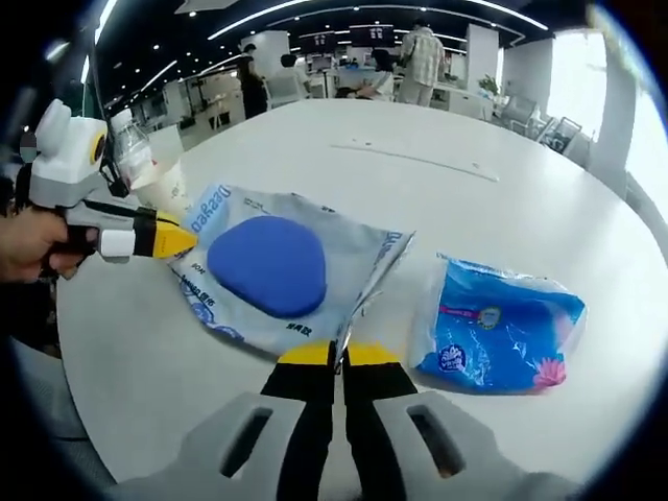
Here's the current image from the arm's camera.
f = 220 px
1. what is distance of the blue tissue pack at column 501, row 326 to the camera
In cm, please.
~10.8 cm.
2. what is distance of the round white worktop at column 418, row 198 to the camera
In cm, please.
~24.0 cm.
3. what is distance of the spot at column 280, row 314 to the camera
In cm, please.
~14.0 cm.
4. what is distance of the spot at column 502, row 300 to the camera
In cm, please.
~10.4 cm.
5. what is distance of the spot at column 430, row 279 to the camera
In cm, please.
~16.2 cm.
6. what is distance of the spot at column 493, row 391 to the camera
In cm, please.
~9.3 cm.
